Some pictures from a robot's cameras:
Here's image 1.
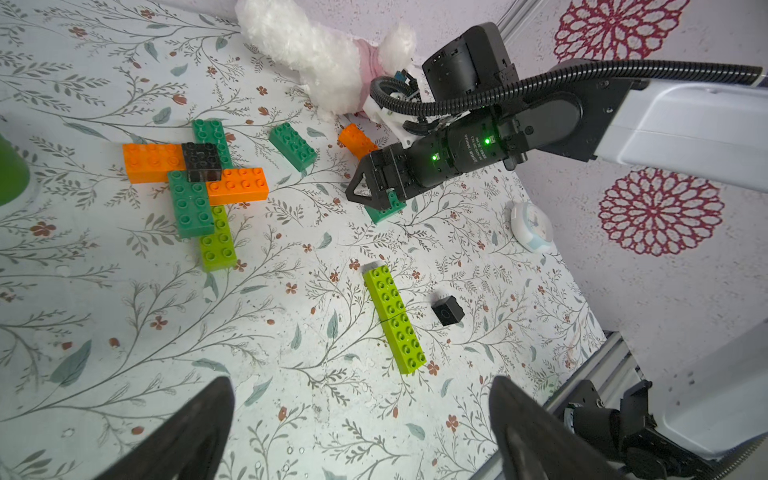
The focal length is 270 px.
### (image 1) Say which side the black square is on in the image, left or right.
left

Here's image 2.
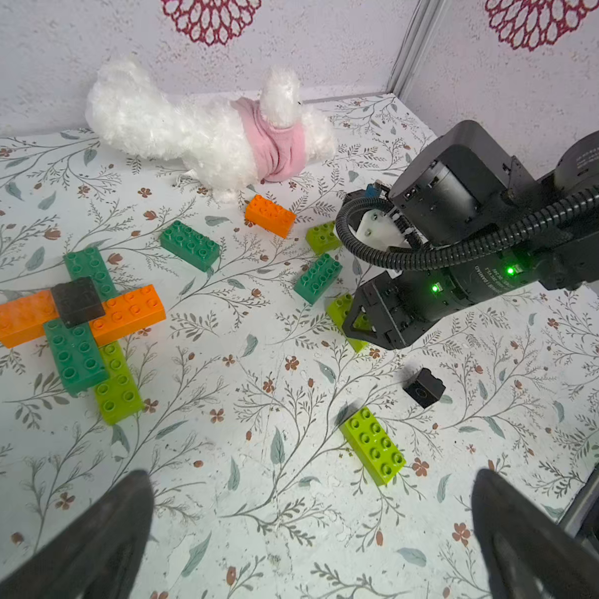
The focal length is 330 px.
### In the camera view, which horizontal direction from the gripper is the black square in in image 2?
right

